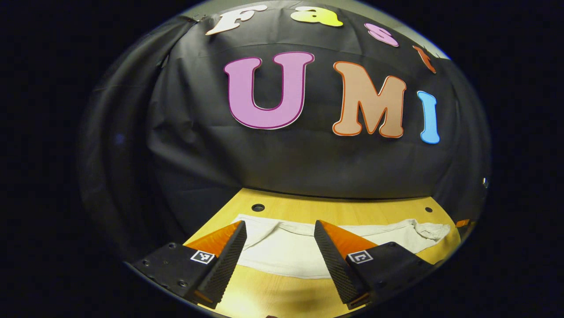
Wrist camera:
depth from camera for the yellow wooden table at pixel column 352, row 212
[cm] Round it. The camera is 47 centimeters from the yellow wooden table at pixel column 352, row 212.
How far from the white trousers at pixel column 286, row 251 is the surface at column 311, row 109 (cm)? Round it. Straight line: 49 centimeters.
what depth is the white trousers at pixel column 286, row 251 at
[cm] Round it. About 32 centimeters from the camera.
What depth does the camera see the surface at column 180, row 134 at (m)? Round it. Maybe 0.49 meters.
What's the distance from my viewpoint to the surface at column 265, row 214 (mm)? Its depth is about 488 millimeters.
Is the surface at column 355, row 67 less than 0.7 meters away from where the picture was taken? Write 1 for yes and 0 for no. 1
